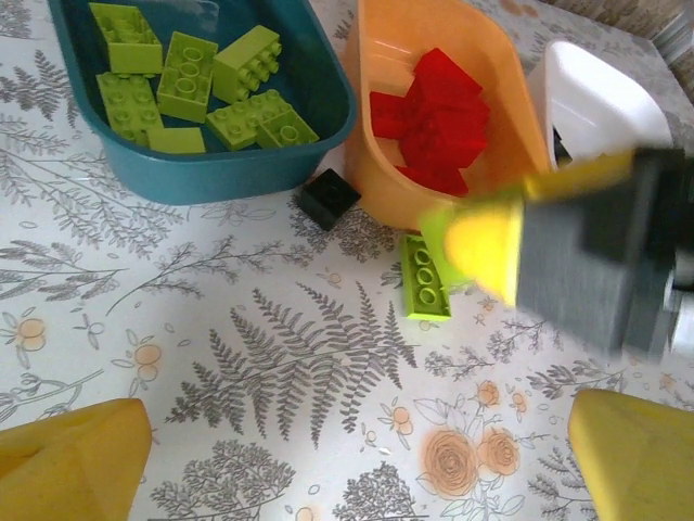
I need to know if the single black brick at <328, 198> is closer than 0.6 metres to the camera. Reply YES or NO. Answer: YES
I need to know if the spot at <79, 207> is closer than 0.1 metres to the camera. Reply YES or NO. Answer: NO
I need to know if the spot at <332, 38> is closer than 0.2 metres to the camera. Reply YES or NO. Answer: NO
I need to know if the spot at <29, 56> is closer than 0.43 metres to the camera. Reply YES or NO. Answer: YES
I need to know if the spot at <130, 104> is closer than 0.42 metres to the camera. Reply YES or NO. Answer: YES
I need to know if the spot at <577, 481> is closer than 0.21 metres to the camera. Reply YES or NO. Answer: NO
